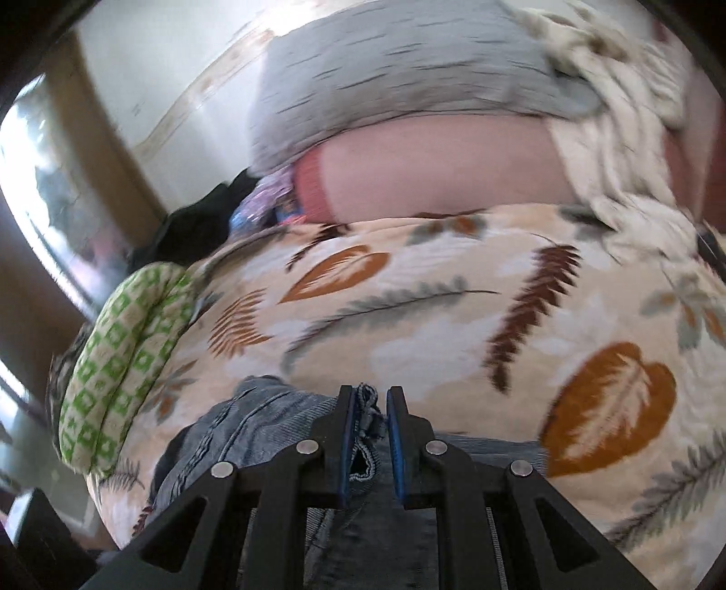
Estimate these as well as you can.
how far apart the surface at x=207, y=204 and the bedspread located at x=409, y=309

68.2 centimetres

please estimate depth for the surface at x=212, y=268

54.0 centimetres

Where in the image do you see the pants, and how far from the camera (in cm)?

x=254, y=422, 16.2 centimetres

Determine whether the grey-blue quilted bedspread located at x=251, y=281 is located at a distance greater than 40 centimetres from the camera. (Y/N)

The camera can't see the grey-blue quilted bedspread from here.

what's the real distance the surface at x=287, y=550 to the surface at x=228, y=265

60.5 centimetres

